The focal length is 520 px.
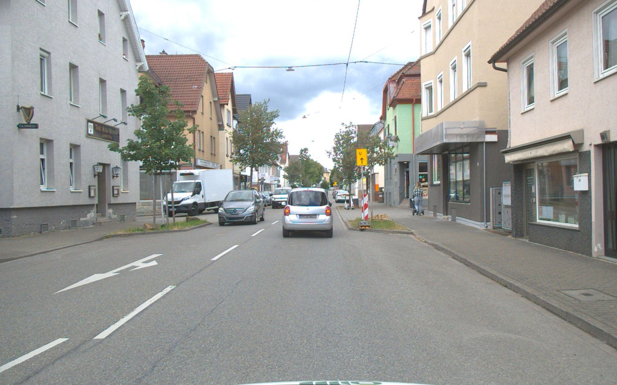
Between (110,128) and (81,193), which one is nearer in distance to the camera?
(81,193)

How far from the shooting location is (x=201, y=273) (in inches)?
370

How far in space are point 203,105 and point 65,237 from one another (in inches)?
1080

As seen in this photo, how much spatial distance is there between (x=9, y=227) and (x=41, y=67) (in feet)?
18.9

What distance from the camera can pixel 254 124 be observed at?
43.9 metres

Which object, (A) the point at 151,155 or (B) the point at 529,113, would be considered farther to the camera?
(A) the point at 151,155

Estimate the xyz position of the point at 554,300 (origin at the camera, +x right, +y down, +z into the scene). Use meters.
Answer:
(3.19, 1.41, 6.87)

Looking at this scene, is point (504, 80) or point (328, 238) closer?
point (328, 238)

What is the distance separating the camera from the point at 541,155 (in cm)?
1268

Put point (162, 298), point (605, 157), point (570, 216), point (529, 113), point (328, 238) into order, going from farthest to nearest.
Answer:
point (328, 238) > point (529, 113) > point (570, 216) > point (605, 157) > point (162, 298)

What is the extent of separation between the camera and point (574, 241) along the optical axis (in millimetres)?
11482

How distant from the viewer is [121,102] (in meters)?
26.4

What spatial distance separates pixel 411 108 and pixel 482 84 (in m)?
21.8

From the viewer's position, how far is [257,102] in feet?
152

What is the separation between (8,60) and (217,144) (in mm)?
31220

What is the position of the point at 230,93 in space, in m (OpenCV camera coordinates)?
(-8.93, -9.93, 56.10)

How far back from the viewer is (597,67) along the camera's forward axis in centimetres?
1037

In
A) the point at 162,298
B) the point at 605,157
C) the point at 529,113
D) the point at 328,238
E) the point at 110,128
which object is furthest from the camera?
the point at 110,128

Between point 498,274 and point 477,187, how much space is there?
1014 centimetres

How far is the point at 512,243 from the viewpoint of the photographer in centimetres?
1310

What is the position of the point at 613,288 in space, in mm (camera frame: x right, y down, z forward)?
(4254, 1342, 7359)

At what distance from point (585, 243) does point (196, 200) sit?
26293 millimetres

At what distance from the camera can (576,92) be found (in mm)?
11233
